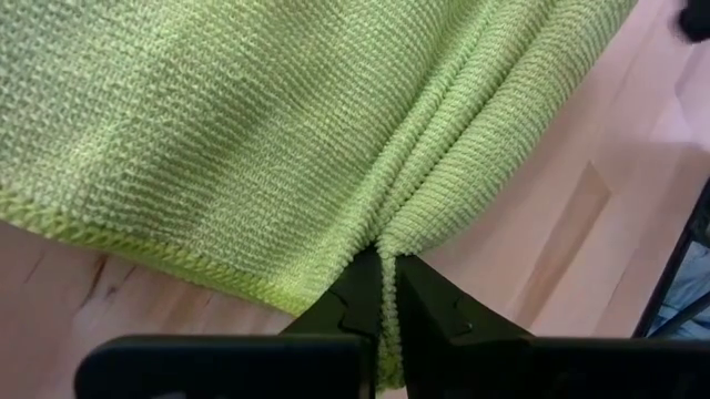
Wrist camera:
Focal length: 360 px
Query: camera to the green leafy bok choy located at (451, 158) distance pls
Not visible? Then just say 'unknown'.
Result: unknown
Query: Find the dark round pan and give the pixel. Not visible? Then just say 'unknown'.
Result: unknown
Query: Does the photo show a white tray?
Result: No.
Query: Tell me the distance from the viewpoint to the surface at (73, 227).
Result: Approx. 74 millimetres.
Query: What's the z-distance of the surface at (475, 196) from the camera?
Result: Approx. 102 millimetres.
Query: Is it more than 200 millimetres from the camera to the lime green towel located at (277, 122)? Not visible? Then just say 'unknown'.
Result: No.
